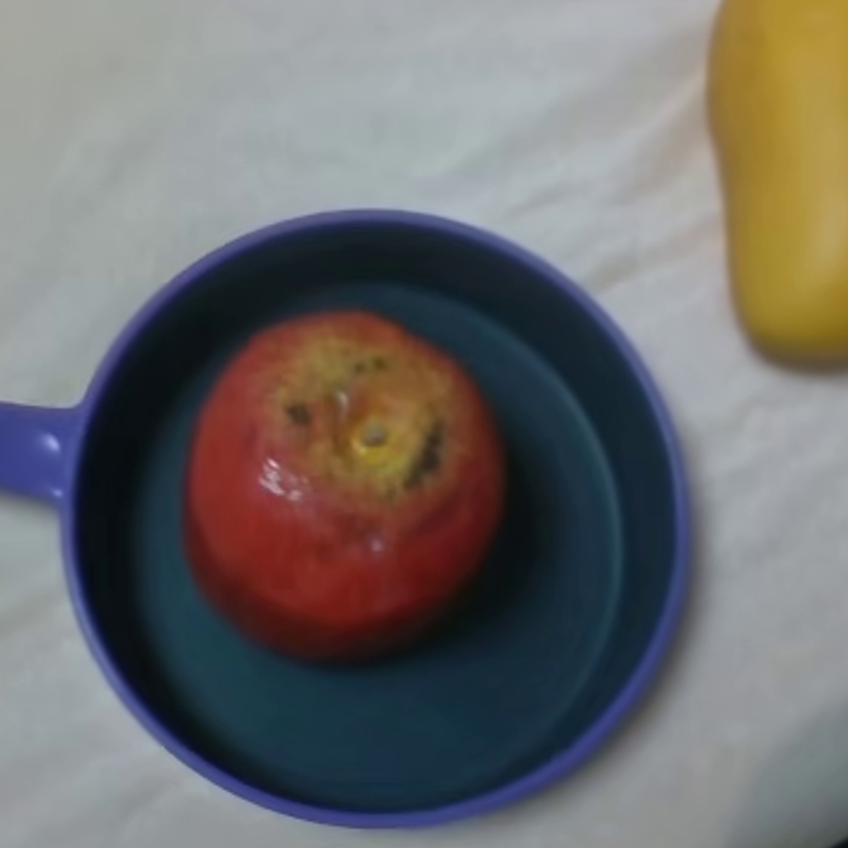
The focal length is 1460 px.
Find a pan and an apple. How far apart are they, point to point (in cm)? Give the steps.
Pan: pixel (576, 675), depth ~ 35.2 cm
Apple: pixel (344, 486), depth ~ 29.5 cm
Offset in the image plane ~ 7.2 cm
Depth offset = 35.2 - 29.5 = 5.7 cm
Total distance = sqrt(offset in the image plane**2 + depth offset**2) = sqrt(7.2**2 + 5.7**2) = 9.2 cm
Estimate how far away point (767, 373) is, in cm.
36.7
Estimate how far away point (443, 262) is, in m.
0.35
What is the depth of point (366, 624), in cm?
30.9
